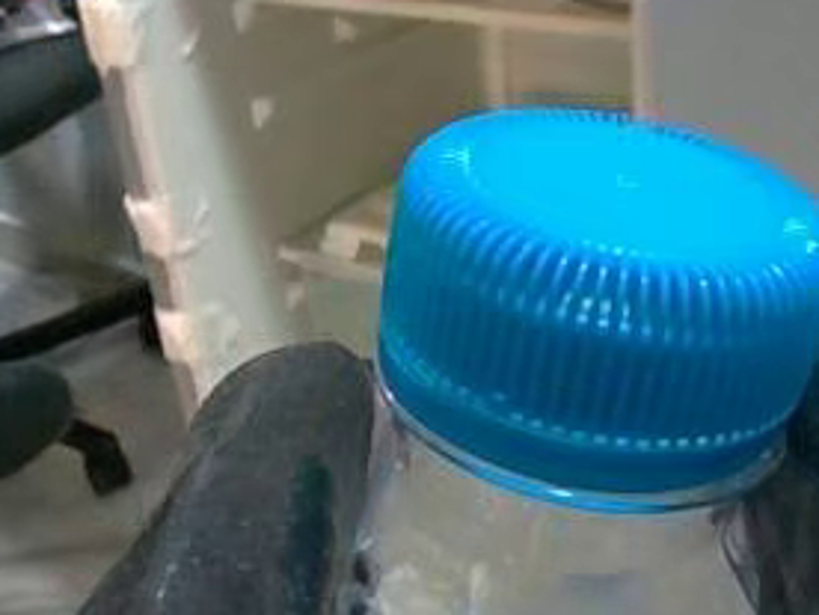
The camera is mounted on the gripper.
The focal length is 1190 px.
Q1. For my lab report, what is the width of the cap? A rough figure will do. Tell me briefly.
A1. 3 cm or so.

